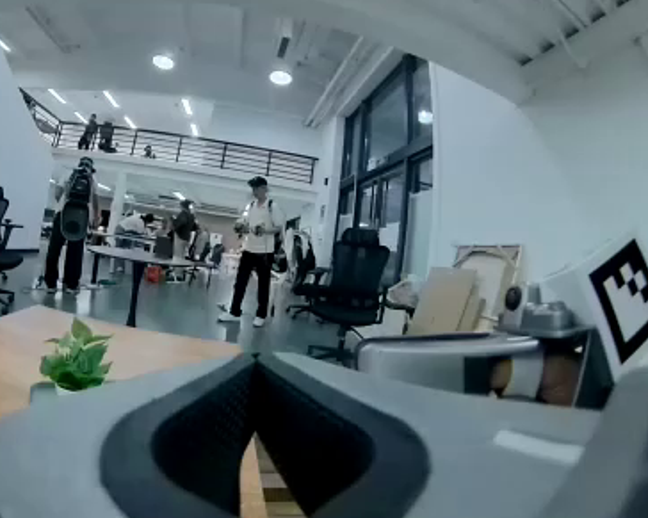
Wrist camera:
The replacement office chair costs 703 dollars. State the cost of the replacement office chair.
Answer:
The replacement office chair costs 703 dollars.
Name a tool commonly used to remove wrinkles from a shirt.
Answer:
an iron
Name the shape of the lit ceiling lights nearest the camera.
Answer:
round
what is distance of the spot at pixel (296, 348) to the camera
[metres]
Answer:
2.63 meters
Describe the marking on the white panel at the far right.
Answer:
a black and white square-block marker
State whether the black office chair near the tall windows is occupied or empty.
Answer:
The black office chair is empty.
